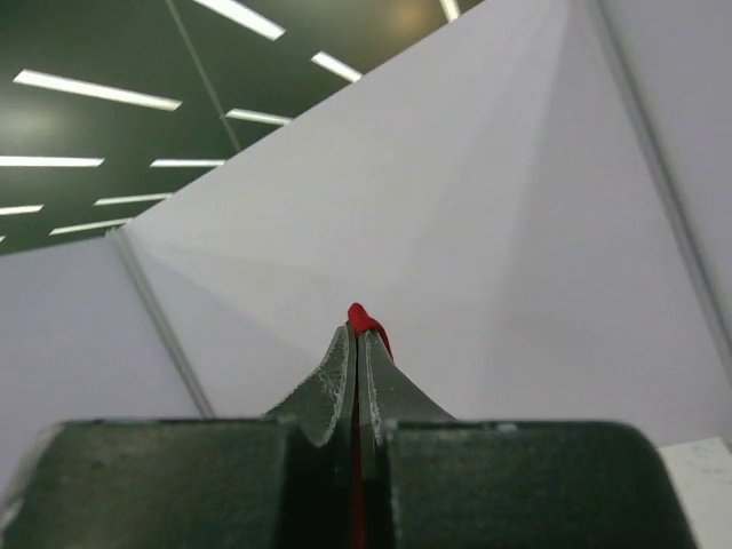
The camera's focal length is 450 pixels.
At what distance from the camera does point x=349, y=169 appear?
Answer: 94.0 centimetres.
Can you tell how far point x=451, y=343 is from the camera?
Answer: 97.8 centimetres.
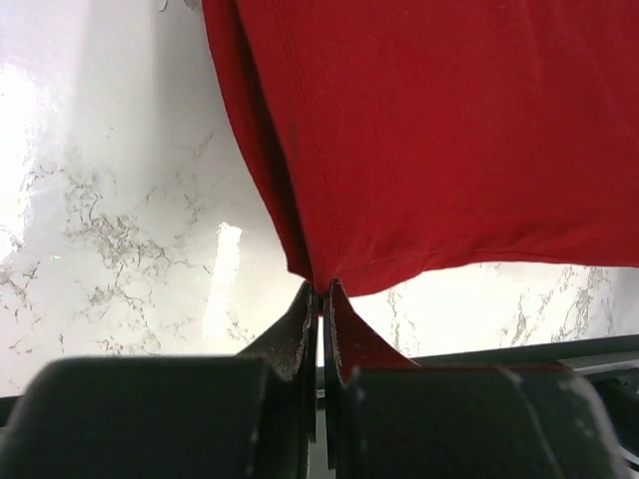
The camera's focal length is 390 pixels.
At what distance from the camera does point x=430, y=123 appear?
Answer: 23.8 centimetres.
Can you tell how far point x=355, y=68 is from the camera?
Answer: 20.4 centimetres.
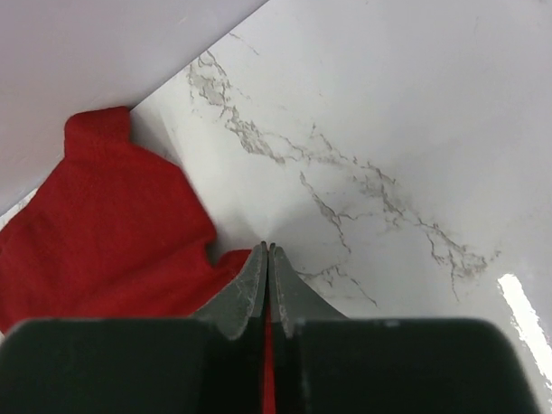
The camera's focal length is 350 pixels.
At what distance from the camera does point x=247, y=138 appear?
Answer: 15.7 centimetres.
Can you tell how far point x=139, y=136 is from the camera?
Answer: 18.6 centimetres.
